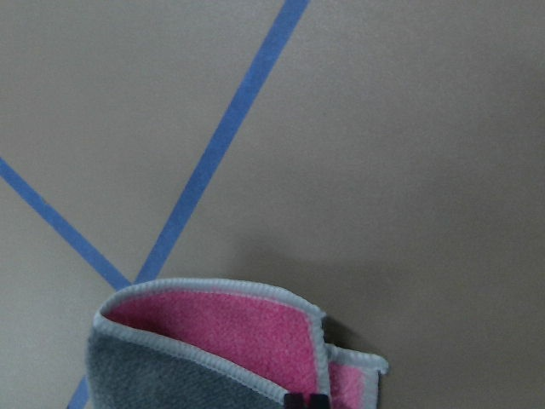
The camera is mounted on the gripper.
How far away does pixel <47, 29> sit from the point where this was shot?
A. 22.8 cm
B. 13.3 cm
A
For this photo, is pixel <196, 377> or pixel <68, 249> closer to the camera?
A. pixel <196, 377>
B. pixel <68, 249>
A
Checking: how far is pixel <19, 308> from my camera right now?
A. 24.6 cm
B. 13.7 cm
A
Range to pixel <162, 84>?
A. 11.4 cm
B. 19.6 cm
B
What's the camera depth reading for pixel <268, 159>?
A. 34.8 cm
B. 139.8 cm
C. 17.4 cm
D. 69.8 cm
C
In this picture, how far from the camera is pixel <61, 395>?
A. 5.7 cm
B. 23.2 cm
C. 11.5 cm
B
